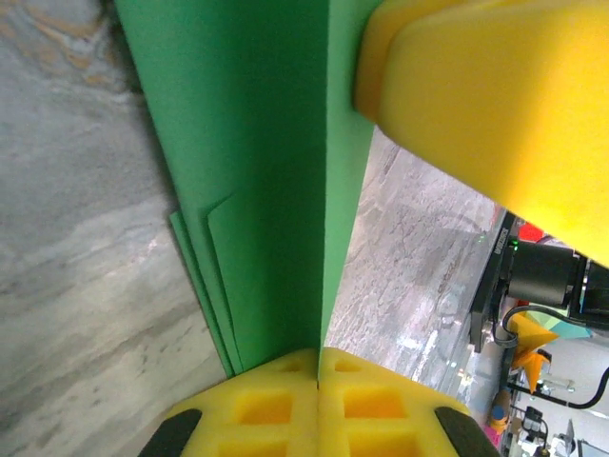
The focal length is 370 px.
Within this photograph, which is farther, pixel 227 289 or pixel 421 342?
pixel 421 342

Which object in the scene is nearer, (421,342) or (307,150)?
(307,150)

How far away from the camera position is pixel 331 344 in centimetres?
11.5

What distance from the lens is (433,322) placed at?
0.218m

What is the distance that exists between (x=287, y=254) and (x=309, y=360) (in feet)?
0.085

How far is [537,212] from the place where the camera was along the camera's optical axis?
0.049m

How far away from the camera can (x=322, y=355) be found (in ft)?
0.261

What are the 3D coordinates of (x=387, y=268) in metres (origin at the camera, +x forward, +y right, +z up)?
(0.143, 0.030, -0.015)

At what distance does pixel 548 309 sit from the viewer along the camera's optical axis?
38.6cm

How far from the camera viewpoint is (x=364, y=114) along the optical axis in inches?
2.32

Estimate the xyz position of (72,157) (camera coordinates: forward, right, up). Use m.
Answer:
(0.046, -0.030, 0.009)

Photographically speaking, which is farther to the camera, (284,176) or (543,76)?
(284,176)

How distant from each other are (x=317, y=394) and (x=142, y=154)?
51 millimetres

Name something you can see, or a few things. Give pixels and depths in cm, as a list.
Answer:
- green paper [257, 171]: 6.5 cm

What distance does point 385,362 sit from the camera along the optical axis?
0.522 feet

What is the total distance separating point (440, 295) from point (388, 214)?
108 millimetres

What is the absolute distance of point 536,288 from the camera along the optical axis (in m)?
0.367

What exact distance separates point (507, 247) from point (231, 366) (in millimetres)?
378
